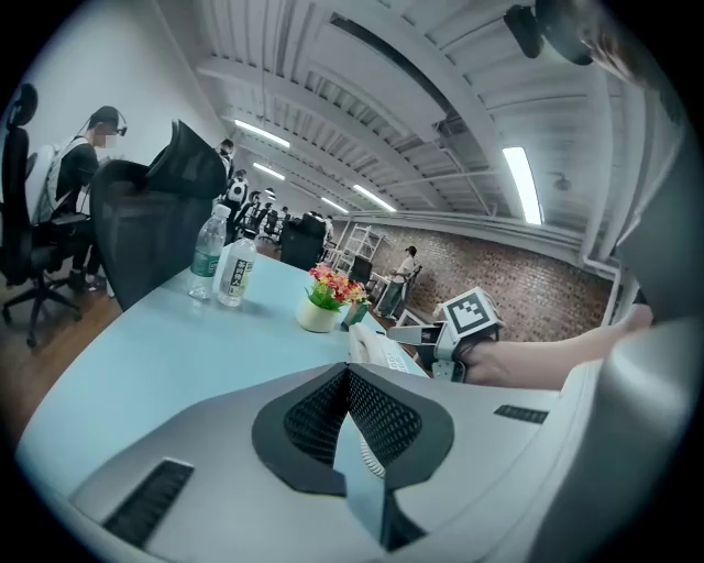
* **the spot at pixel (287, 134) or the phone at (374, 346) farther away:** spot at pixel (287, 134)
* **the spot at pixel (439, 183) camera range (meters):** 2.7
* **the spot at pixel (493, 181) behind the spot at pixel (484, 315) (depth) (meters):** 1.6
